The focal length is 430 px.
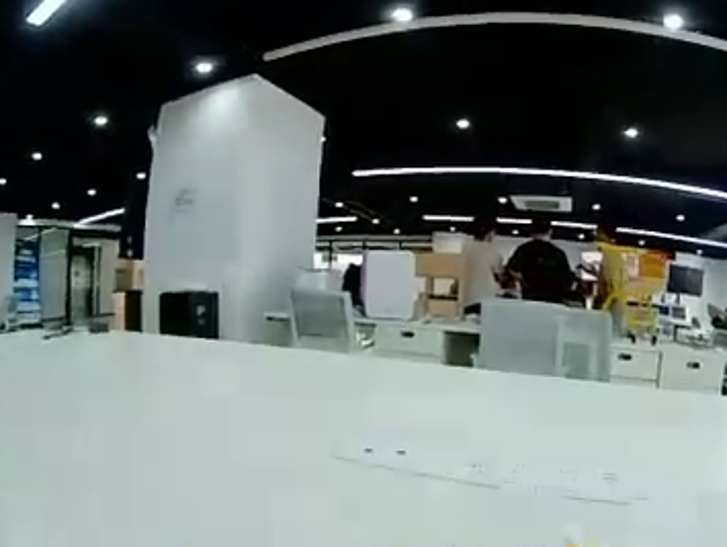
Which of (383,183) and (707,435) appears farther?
(383,183)

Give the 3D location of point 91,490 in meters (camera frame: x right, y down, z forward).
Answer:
(-0.226, 0.164, 0.268)

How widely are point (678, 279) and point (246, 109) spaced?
4.85 meters

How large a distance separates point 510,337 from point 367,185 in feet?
14.84

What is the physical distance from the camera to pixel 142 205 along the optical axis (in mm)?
3367

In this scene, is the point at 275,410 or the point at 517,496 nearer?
the point at 517,496

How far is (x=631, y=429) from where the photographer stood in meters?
0.49

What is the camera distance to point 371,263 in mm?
2485

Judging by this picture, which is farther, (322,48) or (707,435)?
(322,48)

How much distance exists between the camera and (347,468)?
0.37 m

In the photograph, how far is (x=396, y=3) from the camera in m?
2.62

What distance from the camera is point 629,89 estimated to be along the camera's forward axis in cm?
303.4

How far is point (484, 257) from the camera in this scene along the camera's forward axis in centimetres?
355.6

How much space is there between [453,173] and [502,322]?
4.21 m

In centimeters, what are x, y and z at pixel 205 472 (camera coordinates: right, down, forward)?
(-14.3, 17.1, 33.6)

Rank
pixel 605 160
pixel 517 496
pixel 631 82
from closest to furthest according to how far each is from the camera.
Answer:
pixel 517 496 < pixel 631 82 < pixel 605 160

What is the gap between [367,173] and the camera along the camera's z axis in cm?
551.6

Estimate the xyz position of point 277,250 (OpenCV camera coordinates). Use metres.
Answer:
(-0.649, -0.181, 3.245)

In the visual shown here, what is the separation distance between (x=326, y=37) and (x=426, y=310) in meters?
2.11

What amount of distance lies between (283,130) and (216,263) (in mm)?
1185

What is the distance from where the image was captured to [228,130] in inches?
115.98

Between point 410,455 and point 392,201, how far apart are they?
5.37 meters

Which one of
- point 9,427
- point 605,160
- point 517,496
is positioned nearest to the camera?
point 517,496
